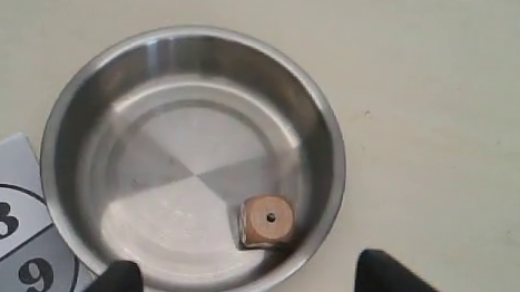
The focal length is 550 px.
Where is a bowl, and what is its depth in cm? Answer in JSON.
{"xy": [187, 122], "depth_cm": 38.0}
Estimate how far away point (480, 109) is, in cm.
40.7
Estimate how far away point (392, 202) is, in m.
0.37
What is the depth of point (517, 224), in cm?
37.4
